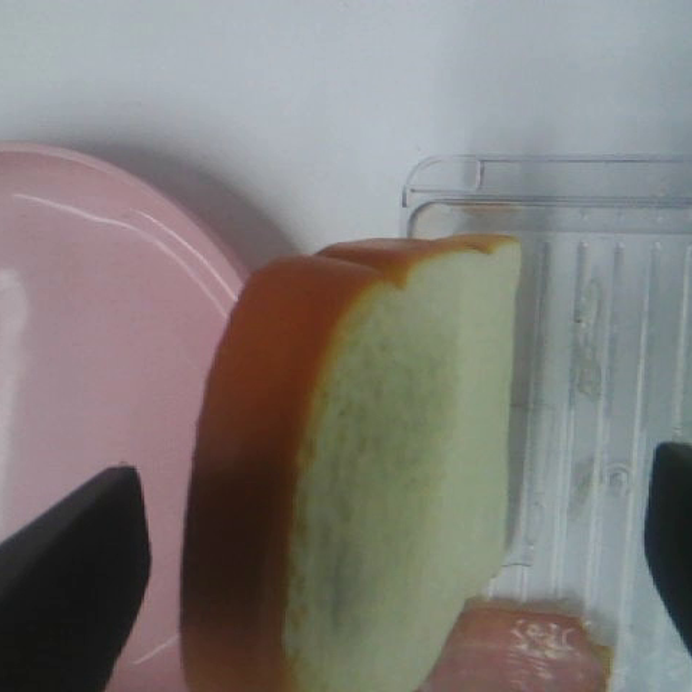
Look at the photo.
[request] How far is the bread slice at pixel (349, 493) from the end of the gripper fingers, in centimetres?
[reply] 0.7 centimetres
